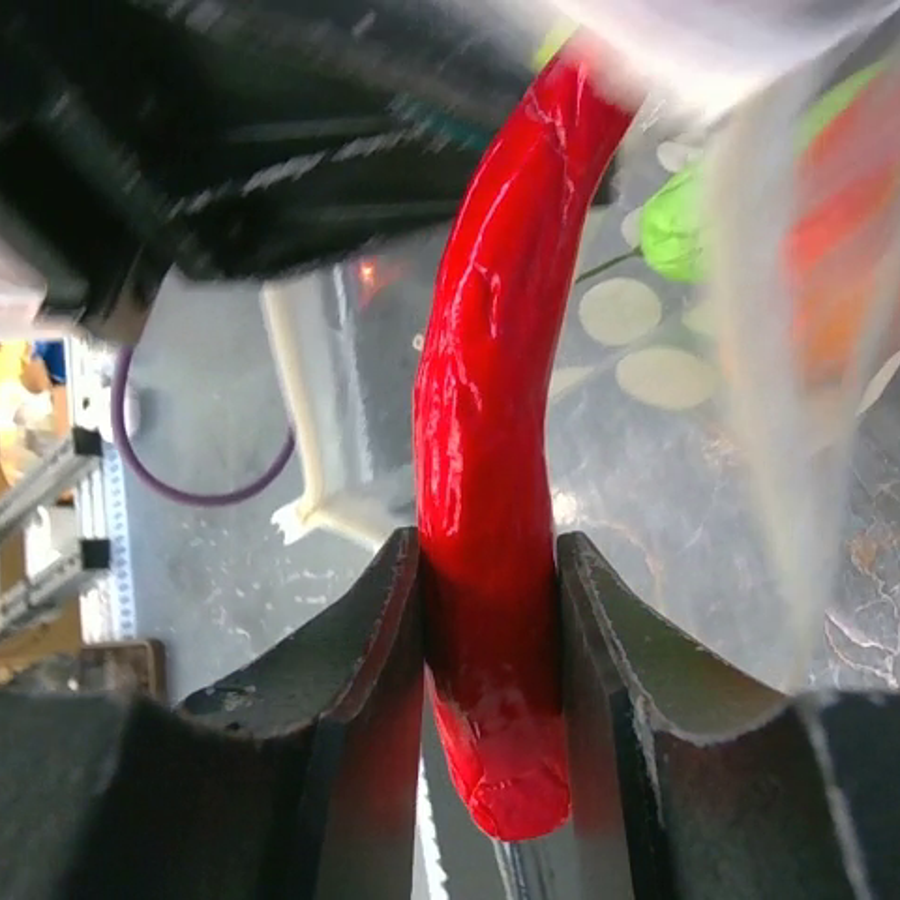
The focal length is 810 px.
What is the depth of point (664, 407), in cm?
34.4
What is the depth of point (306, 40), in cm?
11.9
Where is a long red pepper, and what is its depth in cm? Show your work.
Position in the image: (501, 375)
Opposite edges: (472, 819), (539, 74)
Apparent size = sqrt((539 - 472)^2 + (819 - 74)^2) = 748 px
Physical size ≈ 11.6 cm
Depth = focal length * physical size / apparent size = 810 * 11.6 / 748 = 12.6 cm
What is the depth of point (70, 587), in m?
0.81
